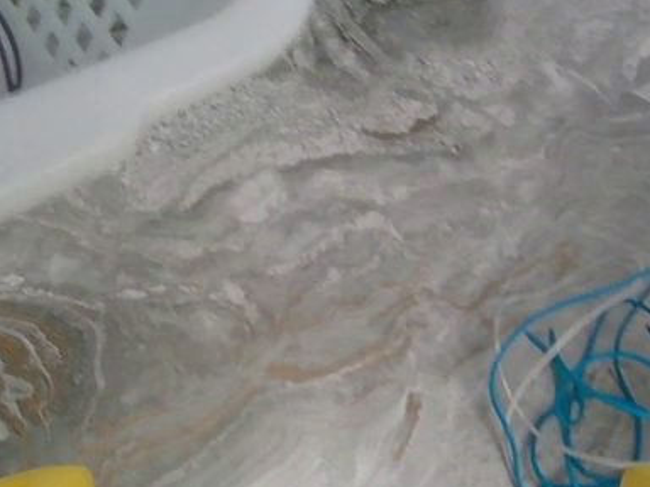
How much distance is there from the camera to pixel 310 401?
209 mm

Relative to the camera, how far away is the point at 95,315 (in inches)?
7.79

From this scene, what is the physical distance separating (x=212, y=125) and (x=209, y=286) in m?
0.06

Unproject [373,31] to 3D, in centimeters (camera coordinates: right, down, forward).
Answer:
(2.1, -9.1, 28.6)

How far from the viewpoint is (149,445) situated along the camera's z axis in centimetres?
18.8

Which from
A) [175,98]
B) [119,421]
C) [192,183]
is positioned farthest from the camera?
[192,183]

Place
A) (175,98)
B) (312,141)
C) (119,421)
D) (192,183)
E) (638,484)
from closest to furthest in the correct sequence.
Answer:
1. (638,484)
2. (175,98)
3. (119,421)
4. (192,183)
5. (312,141)

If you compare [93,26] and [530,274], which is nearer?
[93,26]

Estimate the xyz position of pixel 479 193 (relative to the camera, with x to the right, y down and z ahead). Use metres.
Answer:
(0.063, -0.020, 0.269)

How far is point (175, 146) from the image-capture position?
0.755 ft

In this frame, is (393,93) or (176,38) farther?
(393,93)

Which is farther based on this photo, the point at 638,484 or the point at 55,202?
the point at 55,202

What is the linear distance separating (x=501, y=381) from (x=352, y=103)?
0.397 ft

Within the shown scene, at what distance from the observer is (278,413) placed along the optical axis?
0.670ft

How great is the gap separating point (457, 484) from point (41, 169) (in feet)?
0.55

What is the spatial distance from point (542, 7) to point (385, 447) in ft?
0.79

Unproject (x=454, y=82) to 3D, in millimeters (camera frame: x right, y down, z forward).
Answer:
(57, -71, 291)

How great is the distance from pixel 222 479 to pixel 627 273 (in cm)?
19.0

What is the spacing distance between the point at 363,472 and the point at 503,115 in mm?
169

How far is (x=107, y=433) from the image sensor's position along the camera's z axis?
18.5cm

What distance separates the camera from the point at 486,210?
267mm

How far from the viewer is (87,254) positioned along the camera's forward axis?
0.20m

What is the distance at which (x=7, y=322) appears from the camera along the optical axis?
189 mm
